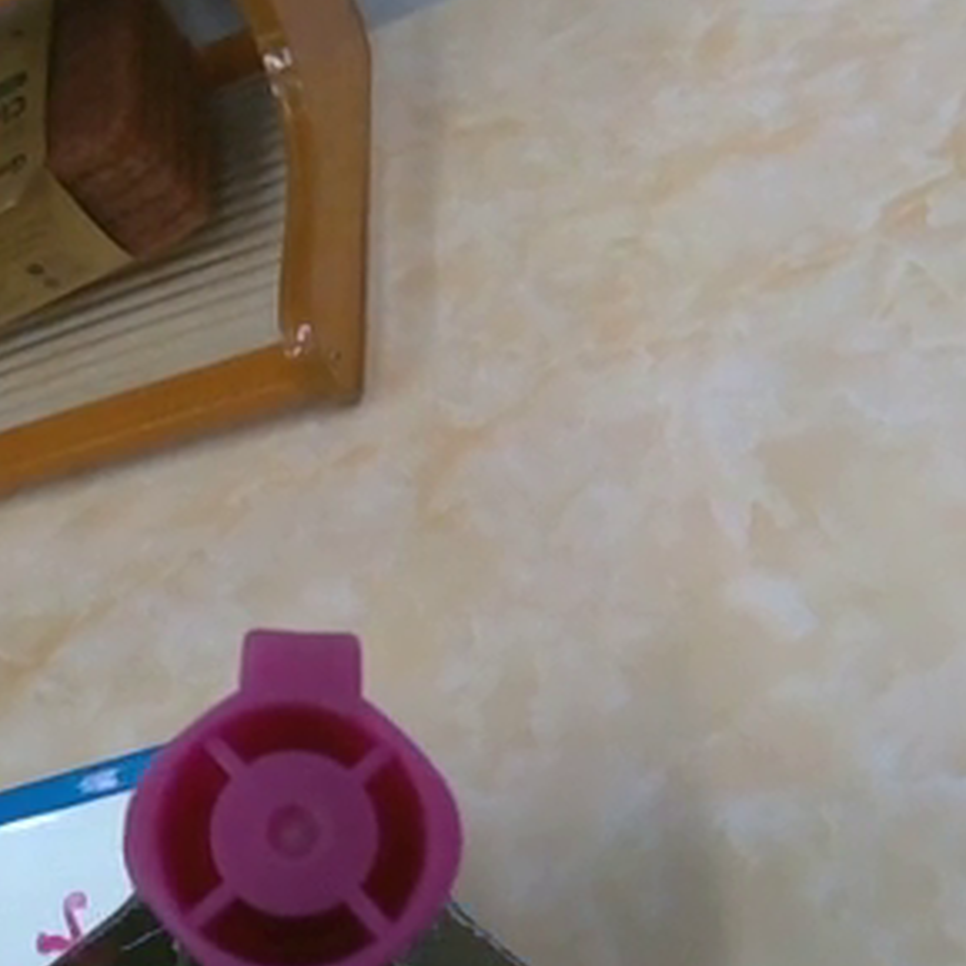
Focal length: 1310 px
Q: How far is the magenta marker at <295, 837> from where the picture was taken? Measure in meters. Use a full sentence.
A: Looking through the camera, the magenta marker at <295, 837> is about 0.073 m away.
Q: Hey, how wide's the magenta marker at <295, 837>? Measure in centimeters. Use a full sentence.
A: The width of the magenta marker at <295, 837> is 1.7 cm.
